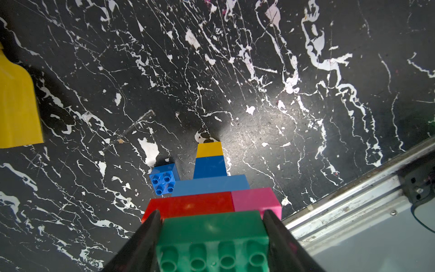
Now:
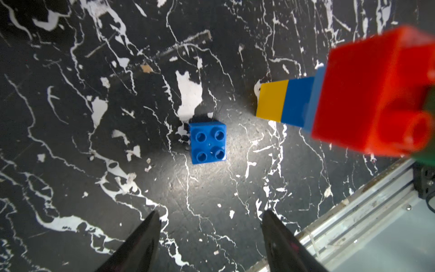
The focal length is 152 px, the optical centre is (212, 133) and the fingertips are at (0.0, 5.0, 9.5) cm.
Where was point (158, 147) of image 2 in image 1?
[139, 182]
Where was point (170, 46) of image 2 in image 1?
[130, 125]
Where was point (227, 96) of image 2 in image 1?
[175, 146]
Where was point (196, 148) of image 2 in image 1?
[155, 186]
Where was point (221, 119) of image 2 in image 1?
[175, 161]
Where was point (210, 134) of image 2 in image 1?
[161, 178]
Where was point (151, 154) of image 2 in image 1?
[136, 186]
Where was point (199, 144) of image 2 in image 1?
[155, 185]
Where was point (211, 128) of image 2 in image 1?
[162, 174]
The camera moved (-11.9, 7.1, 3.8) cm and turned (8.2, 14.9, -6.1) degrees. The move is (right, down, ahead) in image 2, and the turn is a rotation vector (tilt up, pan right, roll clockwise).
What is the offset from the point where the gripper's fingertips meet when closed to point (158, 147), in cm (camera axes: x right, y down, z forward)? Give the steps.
Match in image 1: (139, 182)
Lens distortion: small
Corrected for the turn = (139, 182) rotated by (-8.2, -14.9, 6.1) degrees = (67, 207)
Parallax in x = 67 - 158 = -91 px
Pixels from centre = 67 - 212 = -145 px
Depth = (focal length * move right - pixels from centre * move ahead) / parallax = (152 * (-11.9) - (-145) * 3.8) / (-91) = (-1808.8 - (-551)) / (-91) = -1257.8 / (-91) = 13.8 cm
Right of the camera = (x - centre x) * depth / focal length = (158 - 212) * 13.8 / 152 = -4.9 cm
Down from the camera = (y - centre y) * depth / focal length = (147 - 133) * 13.8 / 152 = 1.3 cm
Offset = (right, down, depth) - fingertips = (-4.9, 1.3, 13.8) - (0.0, 5.0, 9.5) = (-4.9, -3.7, 4.3) cm
Would closing now pinch that exact spot? no
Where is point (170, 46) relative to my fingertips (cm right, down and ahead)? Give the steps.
Match in image 1: (130, 125)
Lens distortion: small
Corrected for the turn = (130, 125) rotated by (-8.2, -14.9, 6.1) degrees = (70, 135)
Parallax in x = 70 - 170 = -100 px
Pixels from centre = 70 - 212 = -142 px
Depth = (focal length * move right - pixels from centre * move ahead) / parallax = (152 * (-11.9) - (-142) * 3.8) / (-100) = (-1808.8 - (-539.6)) / (-100) = -1269.2 / (-100) = 12.7 cm
Right of the camera ~ -3.5 cm
Down from the camera ~ -6.8 cm
Offset = (right, down, depth) - fingertips = (-3.5, -6.8, 12.7) - (0.0, 5.0, 9.5) = (-3.5, -11.8, 3.2) cm
Would closing now pinch that exact spot? no
